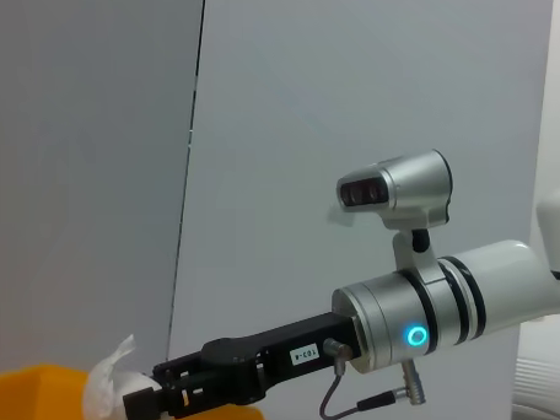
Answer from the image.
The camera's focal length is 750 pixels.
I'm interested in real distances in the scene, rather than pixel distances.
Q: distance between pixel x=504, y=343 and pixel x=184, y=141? 43.1 cm
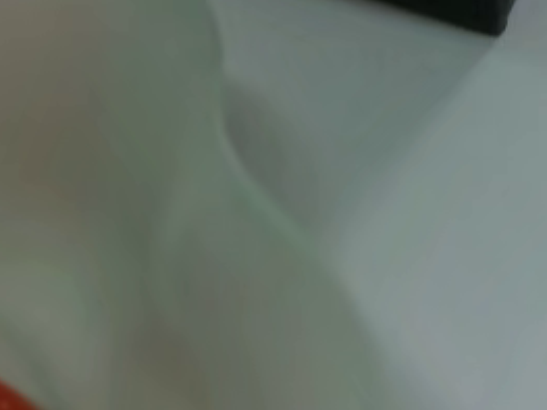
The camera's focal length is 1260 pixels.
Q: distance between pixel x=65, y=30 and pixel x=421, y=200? 7.4 cm
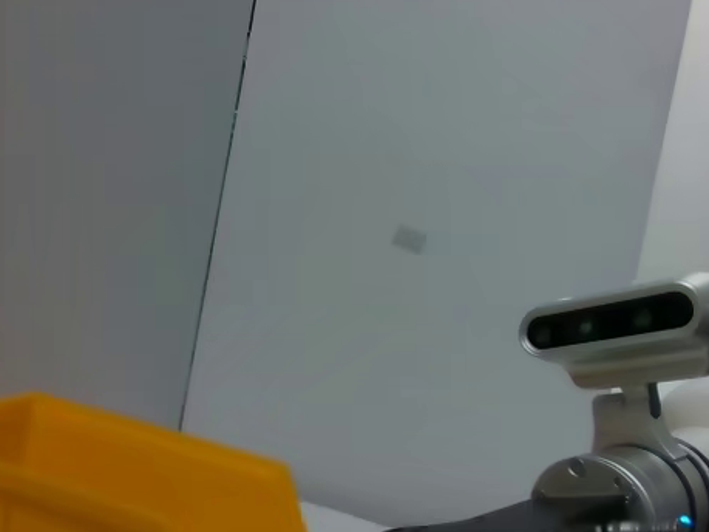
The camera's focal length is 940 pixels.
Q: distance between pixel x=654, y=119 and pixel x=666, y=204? 220.9 cm
